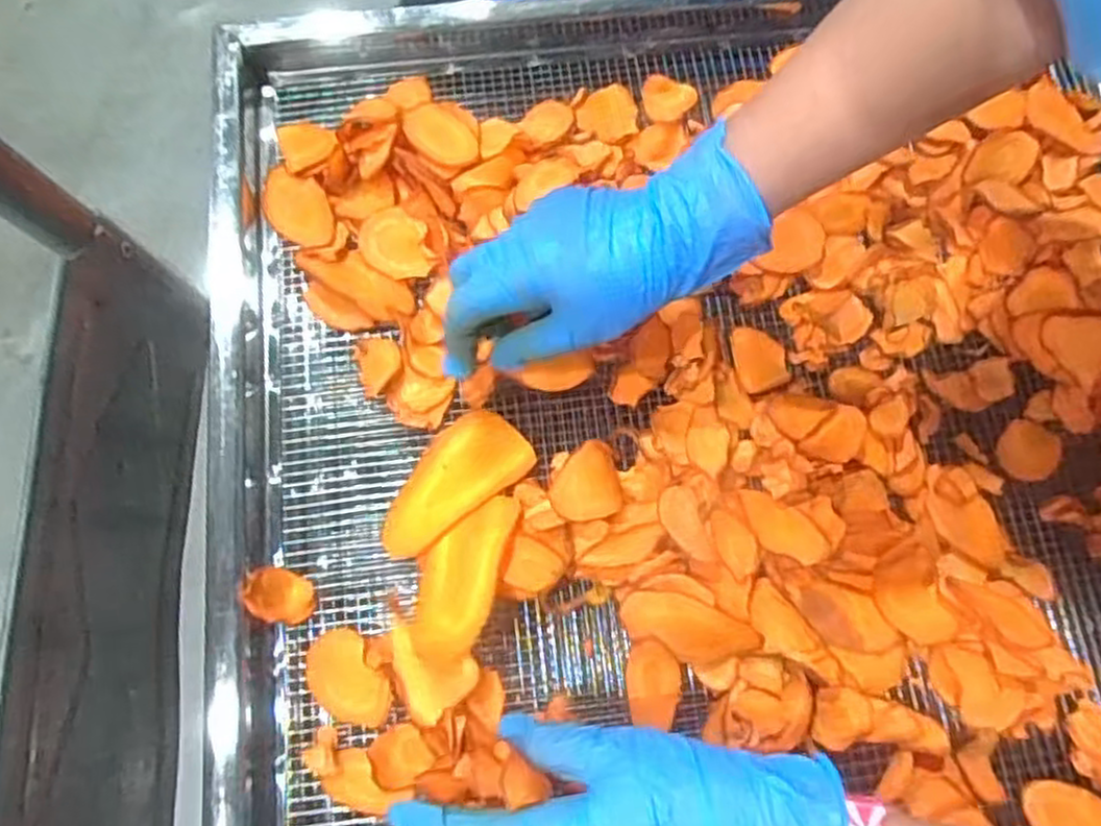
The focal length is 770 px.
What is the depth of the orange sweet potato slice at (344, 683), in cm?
39.4
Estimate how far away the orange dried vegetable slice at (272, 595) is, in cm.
40.4
